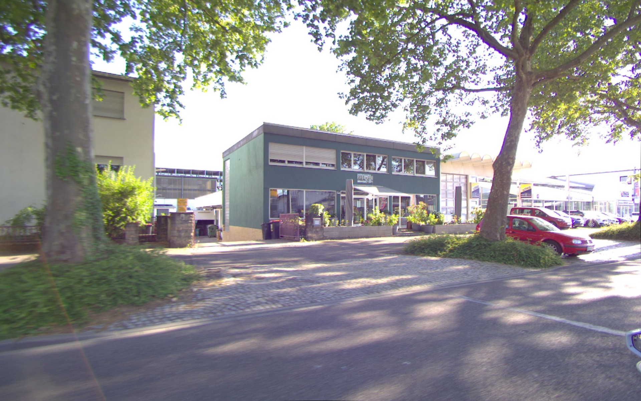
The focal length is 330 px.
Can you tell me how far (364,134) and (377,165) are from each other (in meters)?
3.25

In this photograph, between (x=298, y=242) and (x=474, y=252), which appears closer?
(x=474, y=252)

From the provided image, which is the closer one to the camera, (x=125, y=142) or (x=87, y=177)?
(x=87, y=177)

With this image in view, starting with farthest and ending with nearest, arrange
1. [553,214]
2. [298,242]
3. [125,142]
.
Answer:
[553,214] > [125,142] > [298,242]

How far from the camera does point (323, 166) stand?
73.3 ft

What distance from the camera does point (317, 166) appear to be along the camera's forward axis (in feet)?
72.5

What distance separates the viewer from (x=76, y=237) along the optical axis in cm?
568

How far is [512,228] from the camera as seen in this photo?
12922mm

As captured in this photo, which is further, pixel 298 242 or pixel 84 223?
pixel 298 242

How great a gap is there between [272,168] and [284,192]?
30.3 feet

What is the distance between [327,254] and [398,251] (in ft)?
10.0

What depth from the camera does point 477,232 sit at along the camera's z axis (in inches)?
452

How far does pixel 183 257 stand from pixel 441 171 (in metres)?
23.9

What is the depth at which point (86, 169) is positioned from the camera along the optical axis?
594 centimetres

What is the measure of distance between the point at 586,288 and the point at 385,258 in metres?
5.14

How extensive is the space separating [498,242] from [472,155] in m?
19.5

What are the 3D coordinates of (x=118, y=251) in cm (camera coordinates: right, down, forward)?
(-391, 89, 627)

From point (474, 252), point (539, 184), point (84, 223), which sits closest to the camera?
point (84, 223)

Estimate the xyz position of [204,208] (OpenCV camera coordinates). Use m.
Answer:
(-15.97, 0.73, 44.24)

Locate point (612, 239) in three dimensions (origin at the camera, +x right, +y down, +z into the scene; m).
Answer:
(15.64, 1.90, 17.78)

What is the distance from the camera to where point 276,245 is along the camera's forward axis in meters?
13.3

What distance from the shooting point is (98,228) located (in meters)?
6.16

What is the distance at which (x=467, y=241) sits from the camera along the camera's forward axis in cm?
1135
